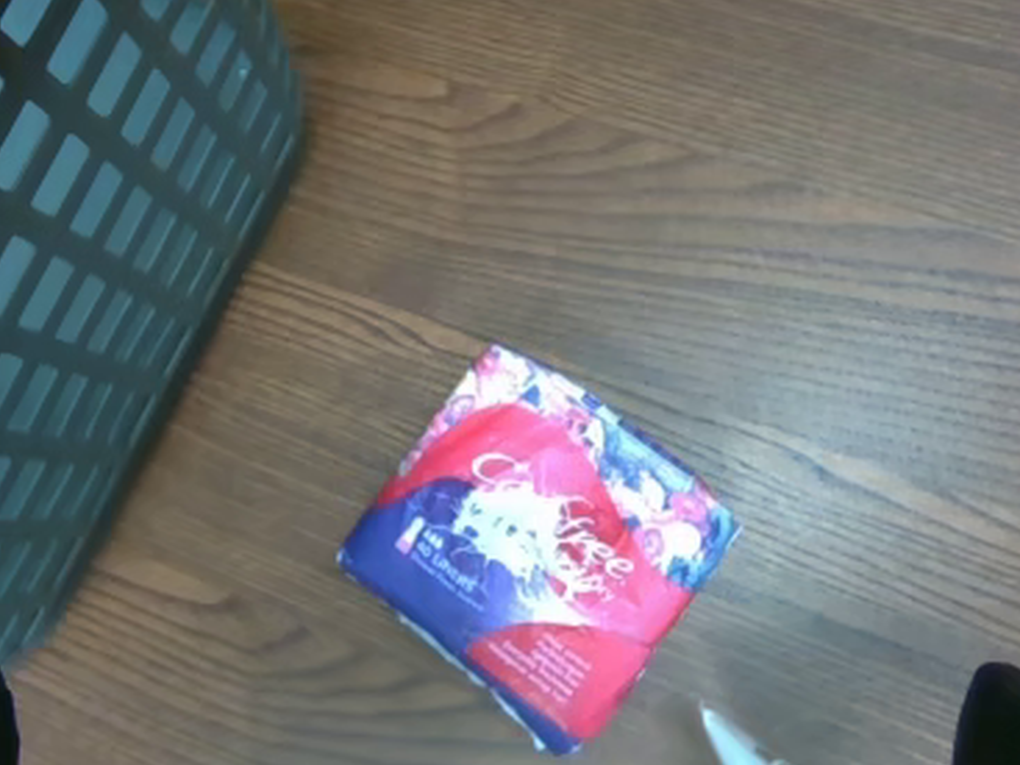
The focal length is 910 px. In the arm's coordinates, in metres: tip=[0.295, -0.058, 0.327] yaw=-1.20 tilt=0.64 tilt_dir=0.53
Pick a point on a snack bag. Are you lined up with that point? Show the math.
Snack bag: at (537, 543)
Going straight down, the gripper lands at: (544, 594)
Gap right in the picture ≈ -0.003 m
Gap up in the picture ≈ 0.020 m
Picture right, in the arm's axes = (cos(yaw), sin(yaw)) = (cos(-1.20), sin(-1.20)) = (0.362, -0.932)
Picture up, in the arm's axes = (-sin(yaw), cos(yaw)) = (0.932, 0.362)
Move = gap right × picture right + gap up × picture up = -0.003 × (0.362, -0.932) + 0.020 × (0.932, 0.362) = (0.018, 0.010) m
Target = tip + move = (0.295, -0.058) + (0.018, 0.010) = (0.313, -0.048) m
Distance to move = √(0.018² + 0.010²) = 0.021 m
Lined up (within 0.02 m)? 0.021 ≥ 0.02, so no
